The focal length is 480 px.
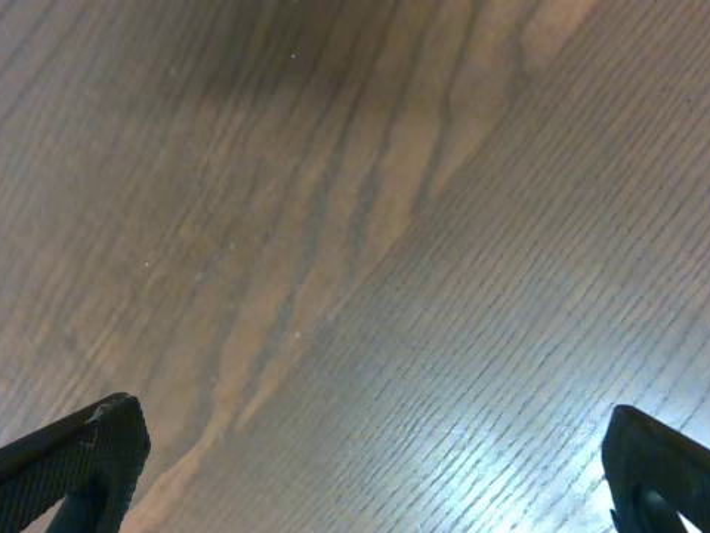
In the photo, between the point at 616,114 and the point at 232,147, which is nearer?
the point at 616,114

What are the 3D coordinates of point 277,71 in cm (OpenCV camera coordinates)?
(-3.6, -9.1, 22.4)

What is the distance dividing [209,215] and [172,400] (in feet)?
0.330

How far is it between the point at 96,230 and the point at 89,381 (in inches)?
3.26

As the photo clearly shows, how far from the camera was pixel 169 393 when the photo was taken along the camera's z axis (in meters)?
0.256

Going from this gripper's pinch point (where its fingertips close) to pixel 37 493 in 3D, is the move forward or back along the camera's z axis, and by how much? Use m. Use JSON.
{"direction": "back", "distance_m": 0.025}

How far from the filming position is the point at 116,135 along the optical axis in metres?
0.243

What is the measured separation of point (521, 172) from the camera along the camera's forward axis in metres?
0.210

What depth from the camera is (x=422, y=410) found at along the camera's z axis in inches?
9.12

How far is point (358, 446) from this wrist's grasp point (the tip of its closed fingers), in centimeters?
15.5

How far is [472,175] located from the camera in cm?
21.4

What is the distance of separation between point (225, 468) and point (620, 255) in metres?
0.222

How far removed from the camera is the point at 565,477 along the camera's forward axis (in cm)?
22.3

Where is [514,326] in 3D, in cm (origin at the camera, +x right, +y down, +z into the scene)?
(7.3, 2.8, 21.9)

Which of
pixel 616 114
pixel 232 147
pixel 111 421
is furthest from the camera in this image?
pixel 232 147

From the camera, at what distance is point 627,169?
20.1 centimetres

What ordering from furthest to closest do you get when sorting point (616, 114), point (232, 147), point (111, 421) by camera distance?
point (232, 147) > point (616, 114) > point (111, 421)

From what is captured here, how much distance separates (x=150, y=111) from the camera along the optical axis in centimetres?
23.8

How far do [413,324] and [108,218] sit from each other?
0.540 feet

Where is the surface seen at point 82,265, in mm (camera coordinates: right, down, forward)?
(-144, 0, 256)

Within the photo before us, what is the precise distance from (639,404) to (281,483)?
17.9 centimetres

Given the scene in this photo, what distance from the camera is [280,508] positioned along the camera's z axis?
253mm

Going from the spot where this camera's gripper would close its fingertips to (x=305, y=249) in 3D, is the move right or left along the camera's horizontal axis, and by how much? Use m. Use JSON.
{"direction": "left", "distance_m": 0.026}

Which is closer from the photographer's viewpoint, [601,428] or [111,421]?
[111,421]

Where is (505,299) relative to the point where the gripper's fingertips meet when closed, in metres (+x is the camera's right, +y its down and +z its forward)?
(0.066, -0.019, 0.123)

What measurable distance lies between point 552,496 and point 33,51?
0.339 meters

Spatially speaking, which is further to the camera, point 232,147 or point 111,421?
point 232,147
